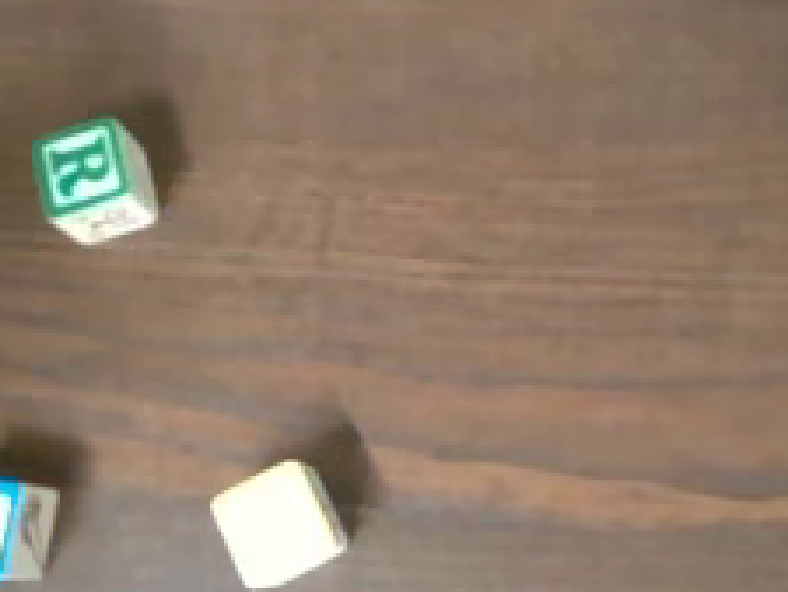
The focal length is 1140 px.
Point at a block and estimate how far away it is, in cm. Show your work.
Location: (281, 530)
Edge pixels: (253, 476), (302, 573)
Size in the image = sqrt((302 - 253)^2 + (573 - 476)^2) = 109 px
Physical size ≈ 3.3 cm
Depth = focal length * physical size / size in the image = 1140 * 3.3 / 109 = 34.5 cm
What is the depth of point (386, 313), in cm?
39.1
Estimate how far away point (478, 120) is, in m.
0.405
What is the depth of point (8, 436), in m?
0.390
